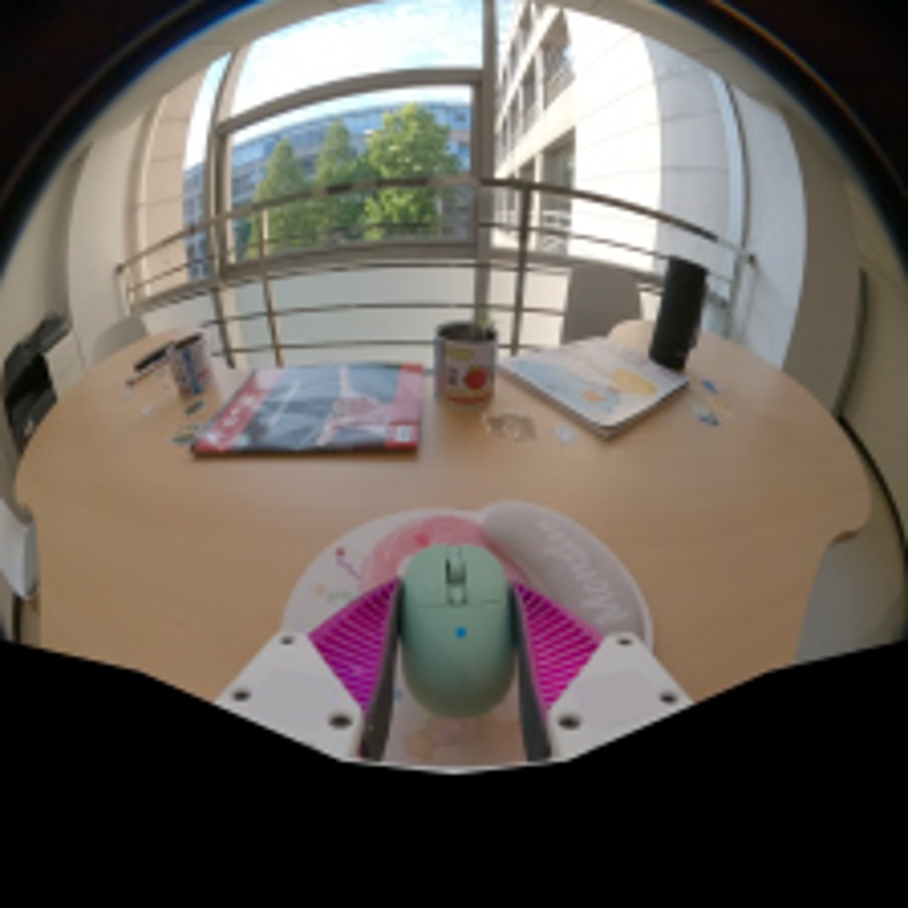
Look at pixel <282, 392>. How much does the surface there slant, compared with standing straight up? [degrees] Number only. 90
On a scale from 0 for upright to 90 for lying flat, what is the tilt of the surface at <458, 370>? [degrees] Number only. 4
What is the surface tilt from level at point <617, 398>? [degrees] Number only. 0
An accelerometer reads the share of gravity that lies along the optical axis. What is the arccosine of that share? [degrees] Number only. 51
